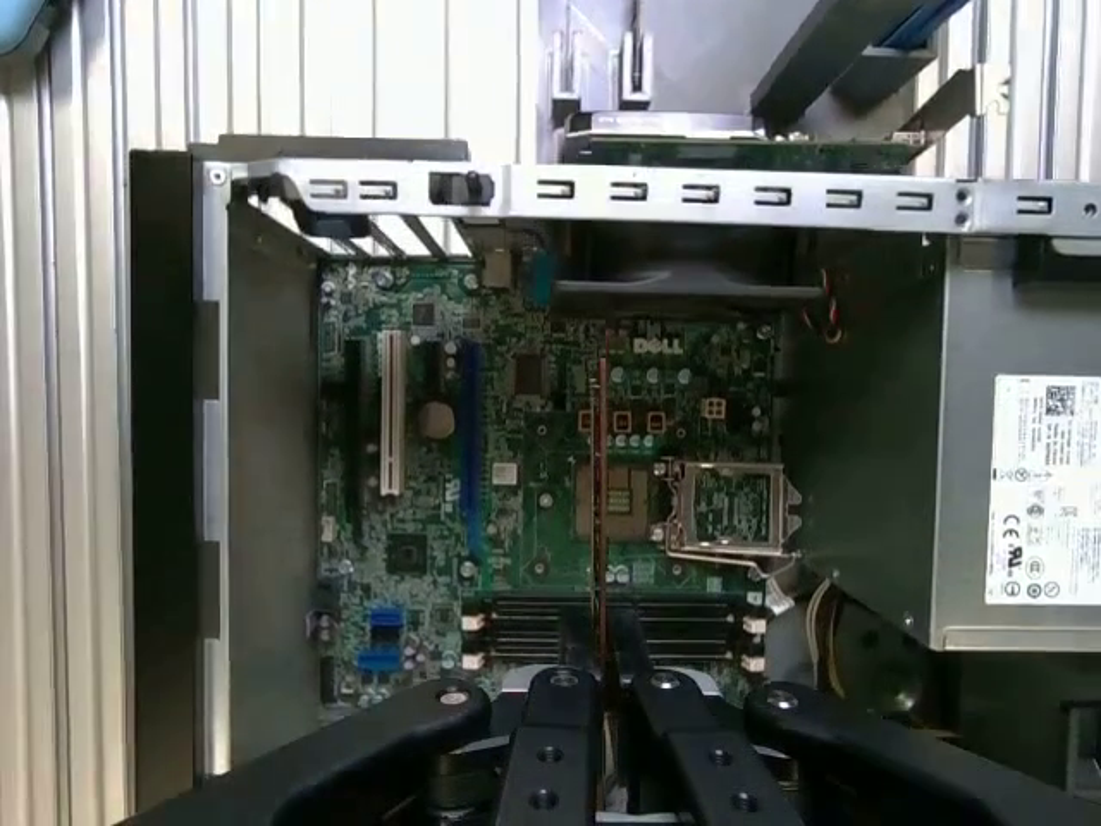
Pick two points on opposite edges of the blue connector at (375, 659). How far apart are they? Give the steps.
Physical span ≈ 2.3 cm
Opposite edges: (356, 659), (399, 659)
Span in the image = 399 - 356 = 43 px
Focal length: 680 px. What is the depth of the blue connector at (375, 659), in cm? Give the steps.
Depth = focal length · physical span / span in the image = 680 · 2.3 / 43 = 36.4 cm
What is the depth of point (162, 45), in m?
0.367
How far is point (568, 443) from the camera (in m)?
0.366
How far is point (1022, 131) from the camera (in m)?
0.374
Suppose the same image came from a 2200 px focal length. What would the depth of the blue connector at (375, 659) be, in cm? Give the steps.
Depth = focal length · physical span / span in the image = 2200 · 2.3 / 43 = 117.7 cm
